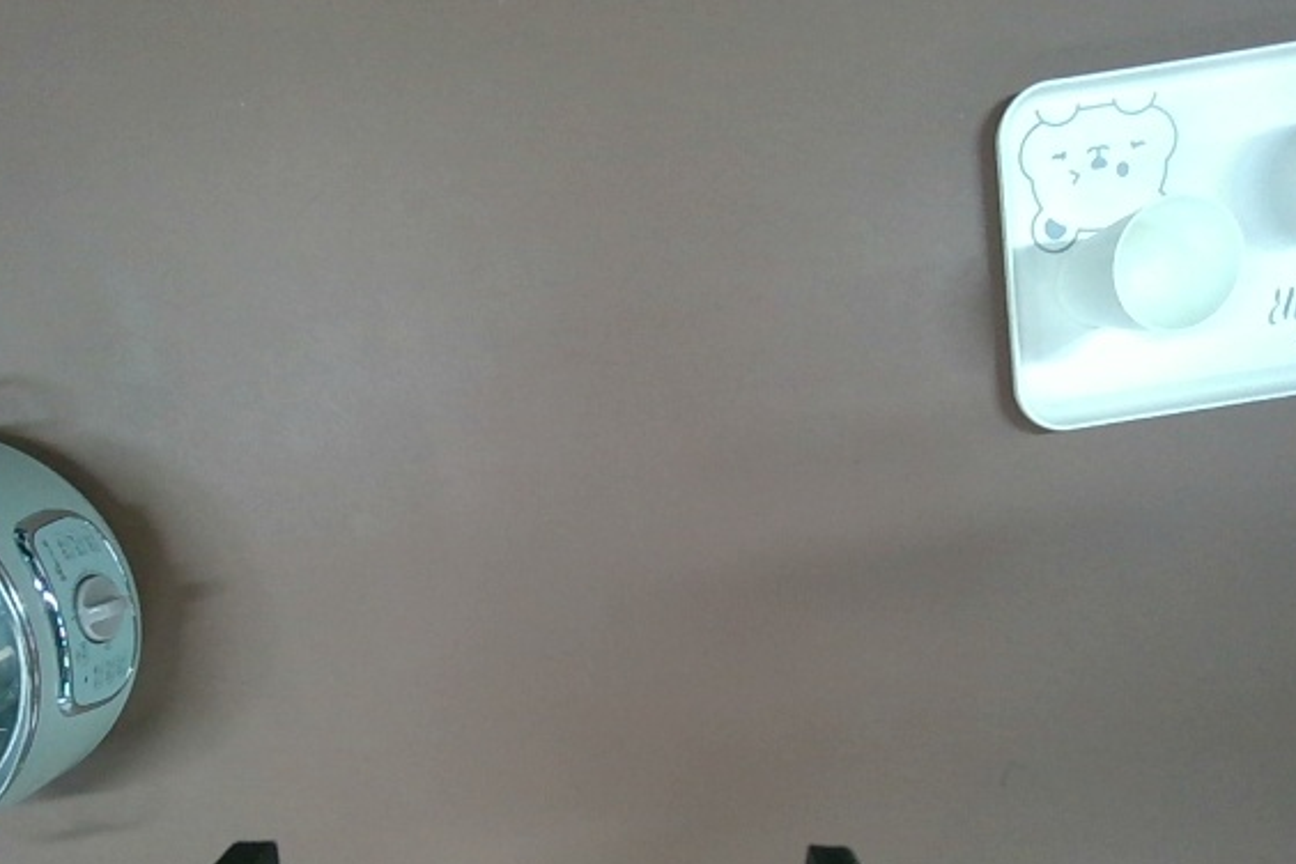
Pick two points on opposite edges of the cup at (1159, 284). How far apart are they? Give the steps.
Real size ≈ 7.5 cm
Edges: (1126, 217), (1182, 328)
Size in the image = √((1182 − 1126)² + (328 − 217)²) = 124 px
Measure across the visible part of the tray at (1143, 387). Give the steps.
Real size ≈ 22.3 cm
Edges: (1157, 66), (1183, 412)
Size in the image = √((1183 − 1157)² + (412 − 66)²) = 347 px
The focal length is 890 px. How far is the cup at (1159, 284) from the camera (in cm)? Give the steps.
Distance = focal length × real size ÷ size in the image = 890 × 7.5 ÷ 124 = 53.8 cm
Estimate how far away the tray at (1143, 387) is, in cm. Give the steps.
Distance = focal length × real size ÷ size in the image = 890 × 22.3 ÷ 347 = 57.2 cm
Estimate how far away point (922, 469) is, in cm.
60.7
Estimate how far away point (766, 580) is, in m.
0.62
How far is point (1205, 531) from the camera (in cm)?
61.8
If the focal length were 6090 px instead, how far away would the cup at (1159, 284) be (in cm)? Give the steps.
Distance = focal length × real size ÷ size in the image = 6090 × 7.5 ÷ 124 = 368.3 cm
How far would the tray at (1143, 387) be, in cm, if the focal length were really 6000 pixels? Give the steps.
Distance = focal length × real size ÷ size in the image = 6000 × 22.3 ÷ 347 = 385.6 cm
